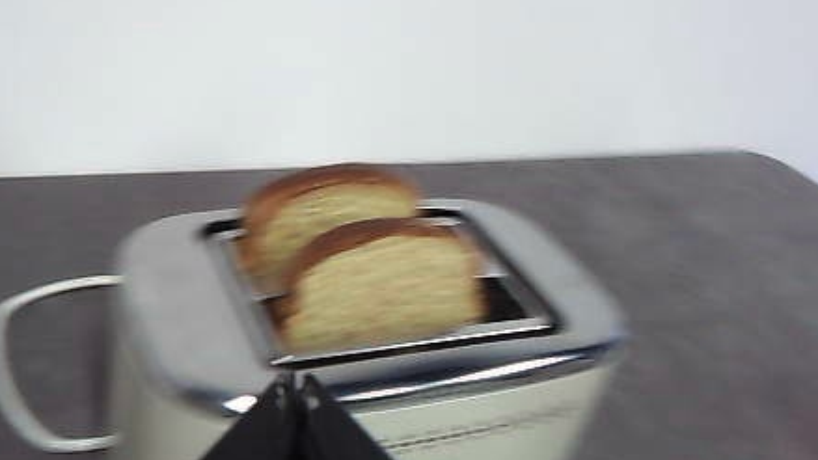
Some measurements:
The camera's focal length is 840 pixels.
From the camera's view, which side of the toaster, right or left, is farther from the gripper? right
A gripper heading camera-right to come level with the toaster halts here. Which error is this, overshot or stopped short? stopped short
